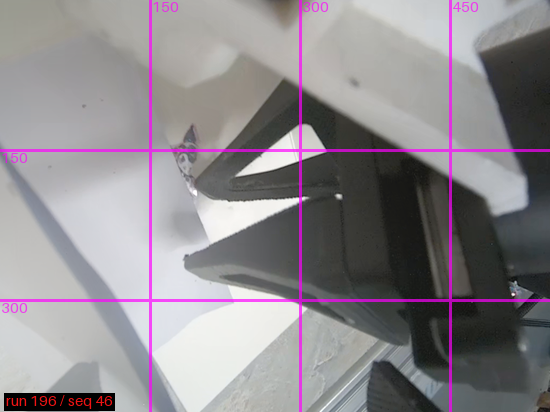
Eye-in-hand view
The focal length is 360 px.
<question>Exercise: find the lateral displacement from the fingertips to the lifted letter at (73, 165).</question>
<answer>left 2.3 in</answer>
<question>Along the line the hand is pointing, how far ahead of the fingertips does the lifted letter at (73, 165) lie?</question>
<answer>~2.2 in</answer>
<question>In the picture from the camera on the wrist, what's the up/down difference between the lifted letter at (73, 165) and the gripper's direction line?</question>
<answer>up 1.3 in</answer>
